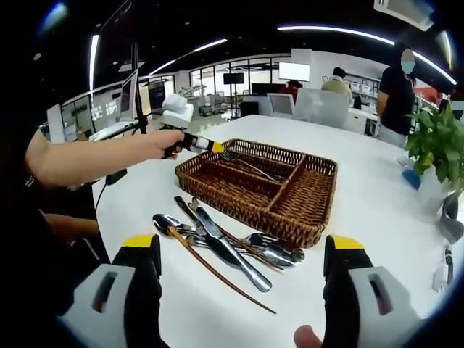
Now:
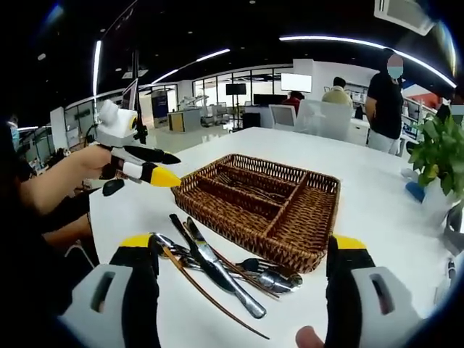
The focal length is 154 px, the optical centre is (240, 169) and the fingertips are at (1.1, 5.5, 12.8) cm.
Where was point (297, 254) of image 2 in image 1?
[299, 227]
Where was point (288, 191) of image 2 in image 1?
[288, 172]
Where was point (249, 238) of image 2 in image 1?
[252, 215]
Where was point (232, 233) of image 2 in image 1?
[236, 211]
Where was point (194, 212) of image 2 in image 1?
[199, 193]
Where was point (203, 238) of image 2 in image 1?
[208, 216]
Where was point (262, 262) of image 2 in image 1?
[265, 236]
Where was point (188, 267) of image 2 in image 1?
[195, 245]
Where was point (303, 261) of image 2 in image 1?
[304, 234]
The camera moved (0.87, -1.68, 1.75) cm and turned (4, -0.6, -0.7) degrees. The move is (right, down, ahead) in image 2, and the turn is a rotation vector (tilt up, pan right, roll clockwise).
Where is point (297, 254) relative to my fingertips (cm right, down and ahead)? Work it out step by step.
In image 1: (299, 227)
Lens distortion: too large to triangulate
Depth ≈ 17.6 cm
Right of the camera ≈ 7.8 cm
Down from the camera ≈ 11.6 cm
Offset = (right, down, depth) - fingertips = (7.8, 11.6, 17.6) - (1.1, 5.5, 12.8) = (6.7, 6.1, 4.8) cm
Is that point where the fingertips would close? no
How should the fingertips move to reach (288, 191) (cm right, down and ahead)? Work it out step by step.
In image 1: (288, 172)
Lens distortion: small
Corrected for the turn = (288, 172) rotated by (-4, 0.6, 0.7) degrees = (290, 183)
Parallax in y = 183 - 191 = -8 px, too small to triangulate
Depth ≈ 34.7 cm
Right of the camera ≈ 11.3 cm
Down from the camera ≈ 5.3 cm
Offset = (right, down, depth) - fingertips = (11.3, 5.3, 34.7) - (1.1, 5.5, 12.8) = (10.2, -0.2, 21.9) cm
Is that point where the fingertips would close? no
